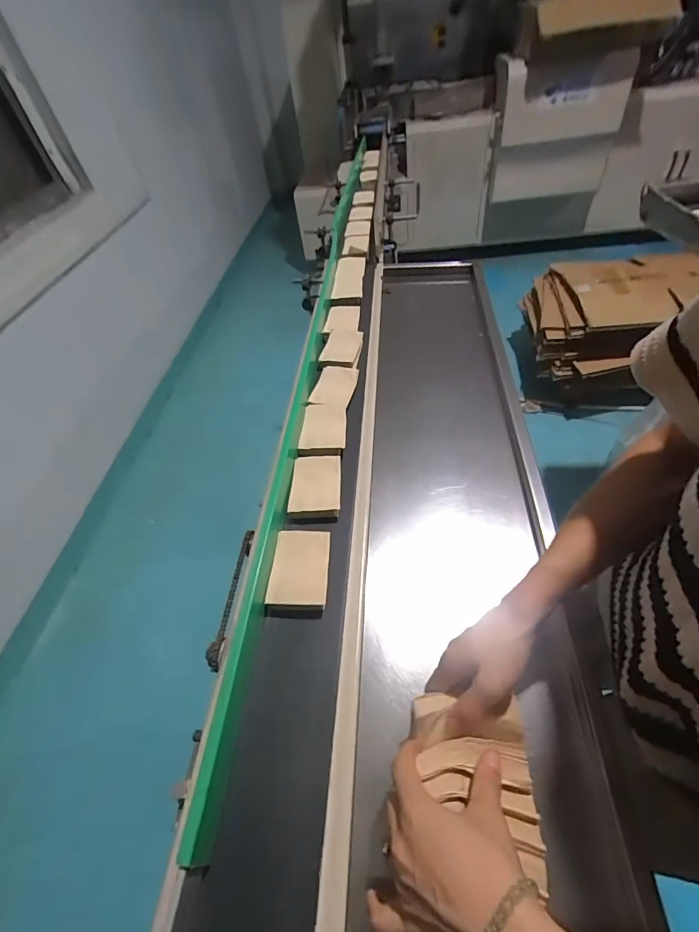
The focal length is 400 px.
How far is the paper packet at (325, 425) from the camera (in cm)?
69.2
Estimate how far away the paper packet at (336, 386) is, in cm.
76.3
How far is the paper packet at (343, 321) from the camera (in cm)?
94.0
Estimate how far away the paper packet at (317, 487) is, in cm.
61.0
